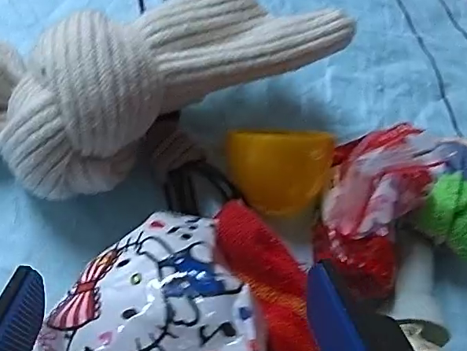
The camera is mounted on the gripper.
1. What does the yellow cup measure across, in metres? Roughly is fine.
I'd estimate 0.04m.
2. Point to the cartoon-printed wrapper, then give the depth in metres.
(157, 337), 0.11m
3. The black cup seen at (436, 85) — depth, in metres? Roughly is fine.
I can't tell, because I don't see any black cup.
